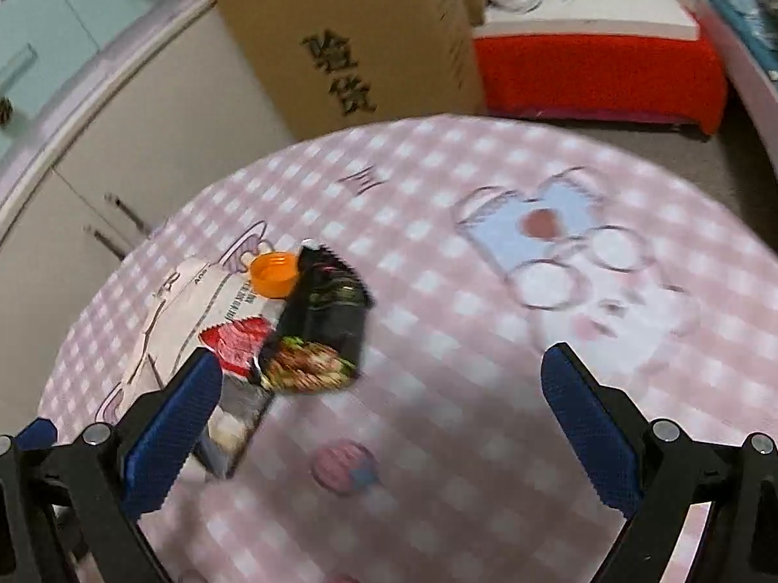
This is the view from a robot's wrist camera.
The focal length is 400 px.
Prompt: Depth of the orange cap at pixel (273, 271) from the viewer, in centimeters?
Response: Measured from the camera, the orange cap at pixel (273, 271) is 21.1 cm away.

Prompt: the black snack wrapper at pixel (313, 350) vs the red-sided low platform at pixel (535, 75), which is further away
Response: Seen from the camera, of the black snack wrapper at pixel (313, 350) and the red-sided low platform at pixel (535, 75) the further one is the red-sided low platform.

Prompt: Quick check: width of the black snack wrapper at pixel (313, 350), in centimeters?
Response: The real width of the black snack wrapper at pixel (313, 350) is roughly 4.1 cm.

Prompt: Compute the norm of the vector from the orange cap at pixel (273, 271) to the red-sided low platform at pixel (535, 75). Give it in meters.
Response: As the crow flies, the orange cap at pixel (273, 271) to the red-sided low platform at pixel (535, 75) is 1.062 m.

